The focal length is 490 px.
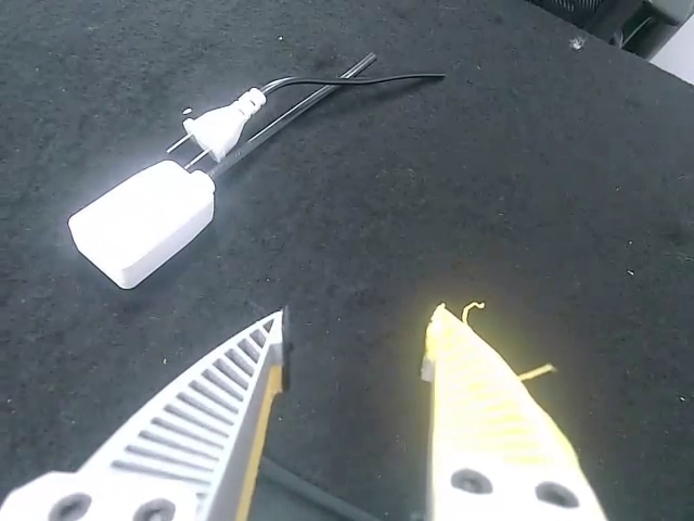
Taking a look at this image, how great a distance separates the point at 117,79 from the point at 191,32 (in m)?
0.058

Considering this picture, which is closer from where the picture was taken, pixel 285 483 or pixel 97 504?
pixel 97 504

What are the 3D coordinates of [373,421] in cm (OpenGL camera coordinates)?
(1.5, -6.4, -18.9)

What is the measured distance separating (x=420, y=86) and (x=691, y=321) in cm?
19.8

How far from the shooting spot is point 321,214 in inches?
9.29

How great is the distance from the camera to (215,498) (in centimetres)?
7.4

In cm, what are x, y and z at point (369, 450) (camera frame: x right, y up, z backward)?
(1.3, -7.3, -18.3)

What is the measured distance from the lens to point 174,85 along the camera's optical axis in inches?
10.21

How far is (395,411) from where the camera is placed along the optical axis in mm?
193

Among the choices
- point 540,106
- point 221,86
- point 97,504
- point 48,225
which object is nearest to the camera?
point 97,504

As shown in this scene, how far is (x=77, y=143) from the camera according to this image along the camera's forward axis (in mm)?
226

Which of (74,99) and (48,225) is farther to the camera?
(74,99)

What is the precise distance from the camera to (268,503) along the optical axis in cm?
16.7

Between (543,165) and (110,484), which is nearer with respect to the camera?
(110,484)

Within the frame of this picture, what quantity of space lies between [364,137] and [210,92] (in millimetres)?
85

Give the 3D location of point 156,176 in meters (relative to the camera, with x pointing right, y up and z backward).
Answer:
(-0.072, 0.032, -0.201)

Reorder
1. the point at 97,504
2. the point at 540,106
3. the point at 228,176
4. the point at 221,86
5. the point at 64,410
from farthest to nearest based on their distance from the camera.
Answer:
the point at 540,106, the point at 221,86, the point at 228,176, the point at 64,410, the point at 97,504

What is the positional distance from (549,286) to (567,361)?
1.54 inches

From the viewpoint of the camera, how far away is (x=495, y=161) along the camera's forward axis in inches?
11.22

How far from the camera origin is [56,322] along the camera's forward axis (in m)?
0.182

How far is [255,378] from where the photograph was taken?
103mm

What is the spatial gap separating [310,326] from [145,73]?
0.533 ft

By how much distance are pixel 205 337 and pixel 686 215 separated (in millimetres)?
291
